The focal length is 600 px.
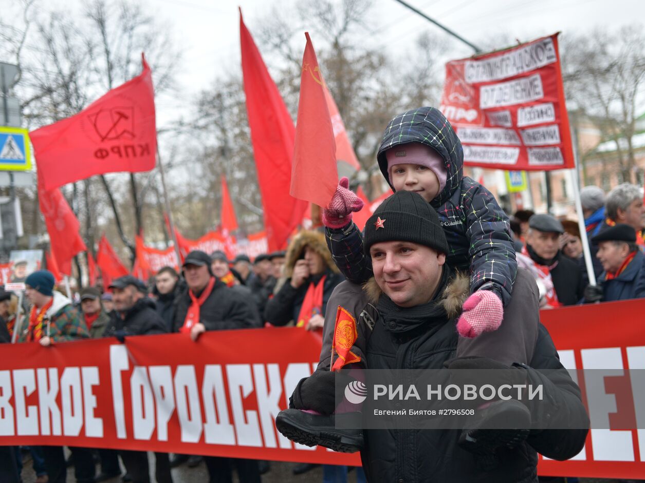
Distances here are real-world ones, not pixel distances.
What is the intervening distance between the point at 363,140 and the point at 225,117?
22.4ft

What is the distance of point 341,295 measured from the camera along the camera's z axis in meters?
2.22

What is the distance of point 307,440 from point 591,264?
377 cm

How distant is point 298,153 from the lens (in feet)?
8.28

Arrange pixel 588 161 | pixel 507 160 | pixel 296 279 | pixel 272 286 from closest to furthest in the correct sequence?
pixel 296 279, pixel 507 160, pixel 272 286, pixel 588 161

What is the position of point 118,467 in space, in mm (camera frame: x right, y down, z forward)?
(-2221, 2469, 6537)

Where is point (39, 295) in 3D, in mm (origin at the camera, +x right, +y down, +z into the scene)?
(-2915, 555, 6196)

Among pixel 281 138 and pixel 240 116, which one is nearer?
pixel 281 138

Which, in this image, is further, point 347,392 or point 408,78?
point 408,78

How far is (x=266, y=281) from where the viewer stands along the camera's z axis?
9.12 metres

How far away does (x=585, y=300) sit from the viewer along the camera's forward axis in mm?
4768

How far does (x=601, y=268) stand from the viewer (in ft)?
18.1

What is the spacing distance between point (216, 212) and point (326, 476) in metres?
36.7

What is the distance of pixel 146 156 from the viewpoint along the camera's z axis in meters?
6.15

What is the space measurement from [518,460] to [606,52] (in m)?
30.7

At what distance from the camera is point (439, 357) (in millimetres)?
1888

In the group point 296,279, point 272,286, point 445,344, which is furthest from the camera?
point 272,286

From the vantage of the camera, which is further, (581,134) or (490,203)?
(581,134)

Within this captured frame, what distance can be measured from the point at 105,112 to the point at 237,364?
3.21 m

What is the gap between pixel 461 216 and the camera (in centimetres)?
216

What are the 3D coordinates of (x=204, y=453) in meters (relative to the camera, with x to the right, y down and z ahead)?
(-0.97, 1.74, 4.90)

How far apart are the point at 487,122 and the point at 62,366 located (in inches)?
188

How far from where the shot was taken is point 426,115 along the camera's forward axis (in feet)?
7.00
